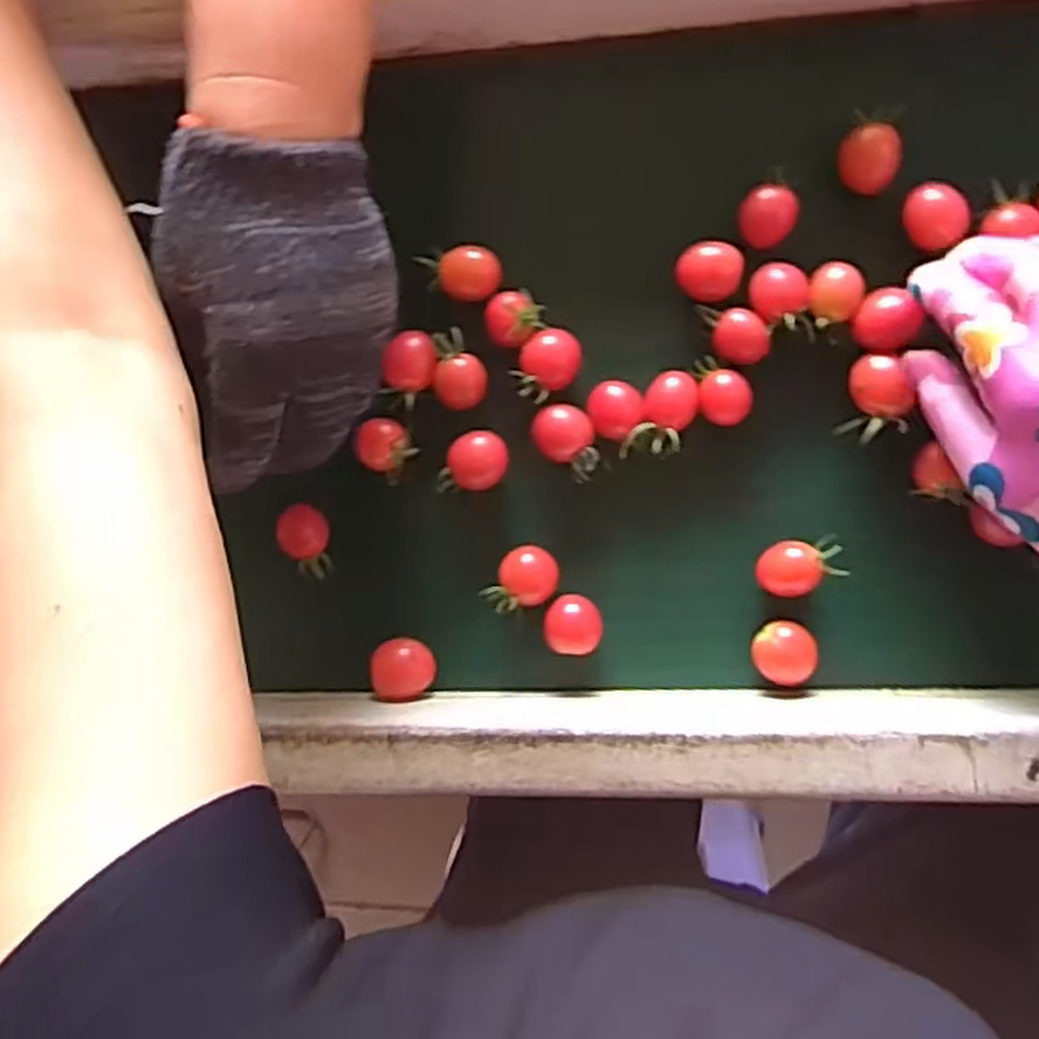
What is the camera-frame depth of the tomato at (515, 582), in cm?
42.3
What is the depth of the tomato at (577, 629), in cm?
42.6
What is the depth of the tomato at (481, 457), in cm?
42.6
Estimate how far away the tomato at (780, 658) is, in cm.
41.6
